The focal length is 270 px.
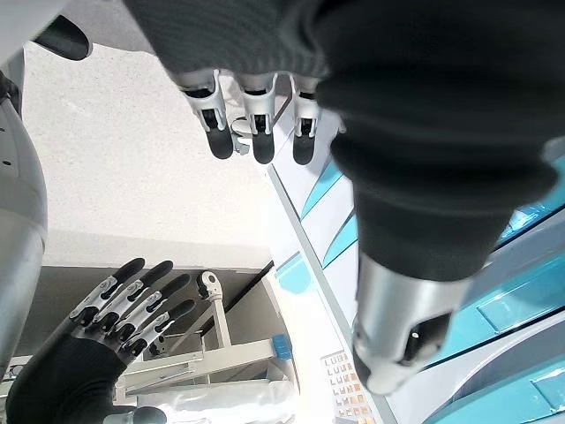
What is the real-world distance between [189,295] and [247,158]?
873mm

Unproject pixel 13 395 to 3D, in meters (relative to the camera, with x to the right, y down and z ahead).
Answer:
(-0.168, 0.104, 0.174)

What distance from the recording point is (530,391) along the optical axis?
0.260 m

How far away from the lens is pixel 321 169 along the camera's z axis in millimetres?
521

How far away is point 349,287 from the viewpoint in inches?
17.57

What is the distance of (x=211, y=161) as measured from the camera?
2.936 ft

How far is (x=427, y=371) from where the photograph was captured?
0.336 m

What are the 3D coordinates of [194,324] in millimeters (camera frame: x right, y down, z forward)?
(-502, 556, 1656)

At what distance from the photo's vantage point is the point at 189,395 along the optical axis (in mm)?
993

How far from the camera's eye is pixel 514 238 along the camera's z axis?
0.285 meters

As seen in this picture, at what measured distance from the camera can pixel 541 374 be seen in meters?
0.255

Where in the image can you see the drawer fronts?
(340, 238)
